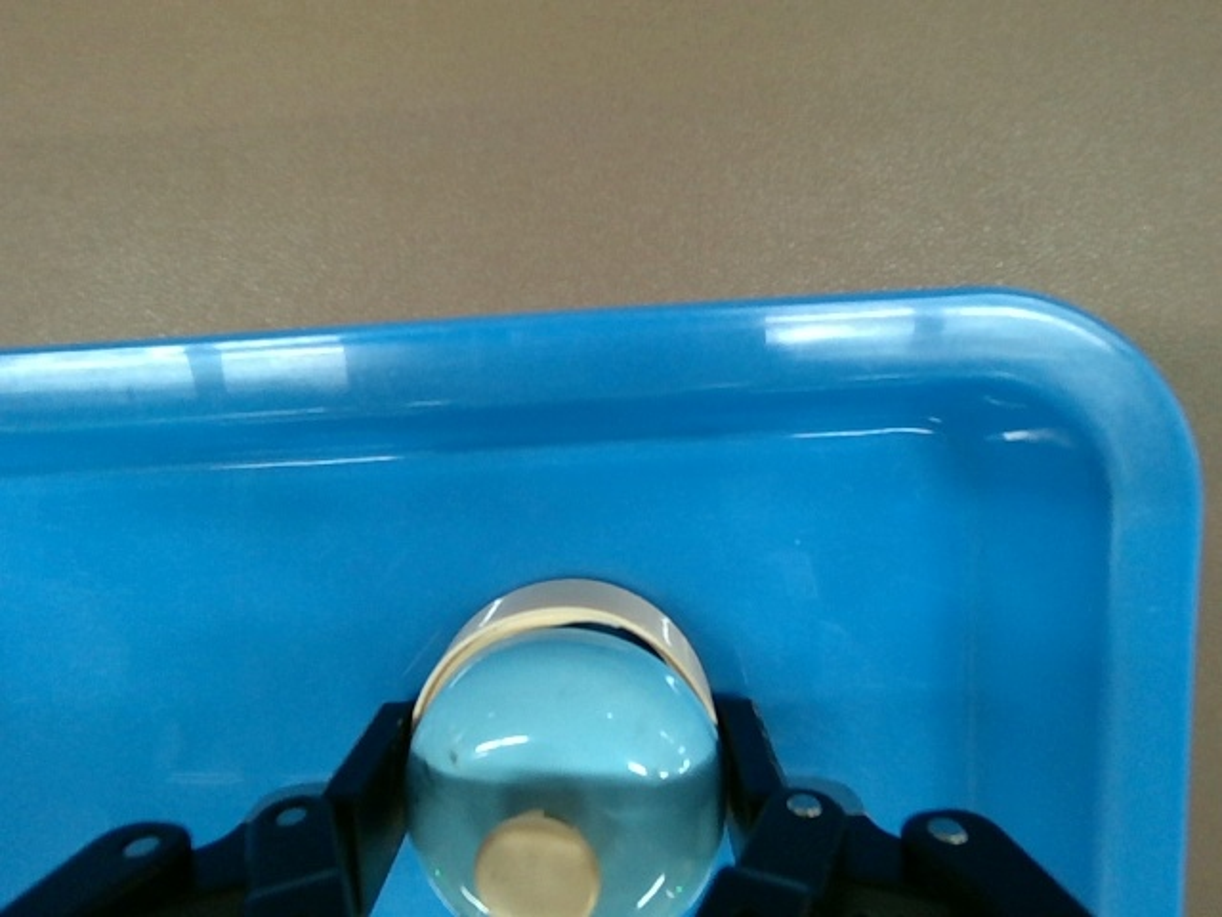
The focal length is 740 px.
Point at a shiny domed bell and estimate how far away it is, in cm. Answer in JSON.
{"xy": [575, 803], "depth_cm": 11.6}
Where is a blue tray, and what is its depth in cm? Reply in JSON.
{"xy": [575, 352], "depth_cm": 11.3}
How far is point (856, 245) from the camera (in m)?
0.14
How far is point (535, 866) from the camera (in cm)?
11.1
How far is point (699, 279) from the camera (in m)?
0.14
